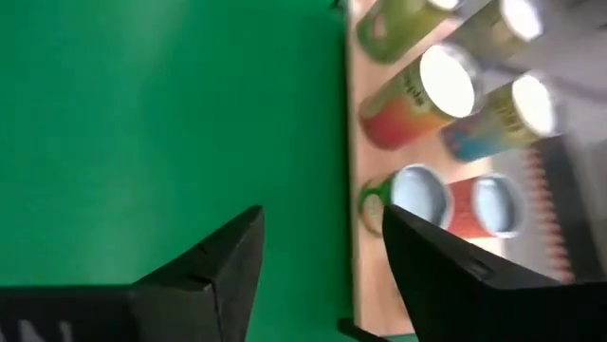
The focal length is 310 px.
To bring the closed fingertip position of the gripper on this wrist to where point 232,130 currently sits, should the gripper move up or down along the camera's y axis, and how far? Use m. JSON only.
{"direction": "up", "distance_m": 0.059}

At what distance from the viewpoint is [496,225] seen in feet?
0.929

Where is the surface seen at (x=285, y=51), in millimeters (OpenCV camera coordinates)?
(-19, -141, 369)

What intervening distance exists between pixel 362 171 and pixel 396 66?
0.145m

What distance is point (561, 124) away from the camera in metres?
0.286

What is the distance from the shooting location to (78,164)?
268mm

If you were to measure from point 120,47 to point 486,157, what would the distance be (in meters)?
0.412

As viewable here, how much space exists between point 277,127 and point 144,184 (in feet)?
0.475

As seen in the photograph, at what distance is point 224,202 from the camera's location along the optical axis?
11.91 inches

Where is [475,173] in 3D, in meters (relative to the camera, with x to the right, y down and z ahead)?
(0.208, 0.004, 0.365)

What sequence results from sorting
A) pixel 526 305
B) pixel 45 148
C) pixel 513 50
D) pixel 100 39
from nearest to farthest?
pixel 526 305
pixel 45 148
pixel 100 39
pixel 513 50

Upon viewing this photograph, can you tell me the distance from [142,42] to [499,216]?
39.2 cm

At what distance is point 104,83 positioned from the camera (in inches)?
11.47

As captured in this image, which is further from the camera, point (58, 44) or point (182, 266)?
point (58, 44)

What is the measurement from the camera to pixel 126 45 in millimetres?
307

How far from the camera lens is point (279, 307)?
0.297 metres

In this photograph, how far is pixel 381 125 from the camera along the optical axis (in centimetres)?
29.8

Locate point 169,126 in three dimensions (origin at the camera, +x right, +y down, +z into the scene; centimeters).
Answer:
(-13.0, -4.2, 30.2)

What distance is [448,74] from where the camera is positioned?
24.9cm

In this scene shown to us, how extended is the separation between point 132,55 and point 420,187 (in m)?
0.304

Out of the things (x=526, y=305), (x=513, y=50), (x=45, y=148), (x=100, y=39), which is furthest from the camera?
(x=513, y=50)

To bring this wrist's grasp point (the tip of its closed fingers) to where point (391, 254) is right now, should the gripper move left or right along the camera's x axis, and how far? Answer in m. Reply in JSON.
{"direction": "right", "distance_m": 0.018}

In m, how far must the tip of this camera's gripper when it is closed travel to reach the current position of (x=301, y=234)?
0.219

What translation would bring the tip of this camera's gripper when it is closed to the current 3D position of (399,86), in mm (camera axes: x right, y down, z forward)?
(72, -88, 150)

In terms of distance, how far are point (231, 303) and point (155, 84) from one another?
294 mm

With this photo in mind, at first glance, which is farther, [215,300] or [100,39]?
[100,39]

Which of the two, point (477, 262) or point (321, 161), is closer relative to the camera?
point (477, 262)
